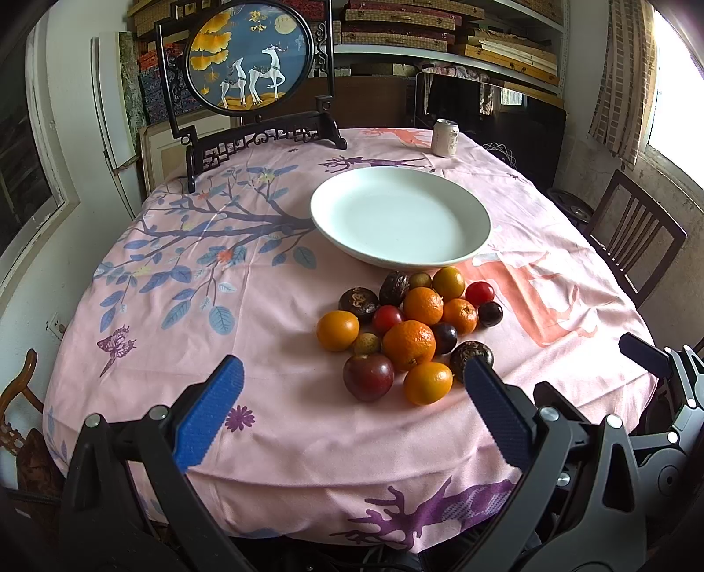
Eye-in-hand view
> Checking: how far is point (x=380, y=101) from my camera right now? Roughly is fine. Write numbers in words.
forty-three inches
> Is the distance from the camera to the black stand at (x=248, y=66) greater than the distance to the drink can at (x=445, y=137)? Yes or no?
no
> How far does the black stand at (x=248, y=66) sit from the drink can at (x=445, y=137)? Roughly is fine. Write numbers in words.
nineteen inches
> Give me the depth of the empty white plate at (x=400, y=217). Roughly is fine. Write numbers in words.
fifteen inches
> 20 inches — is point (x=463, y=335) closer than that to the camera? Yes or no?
yes
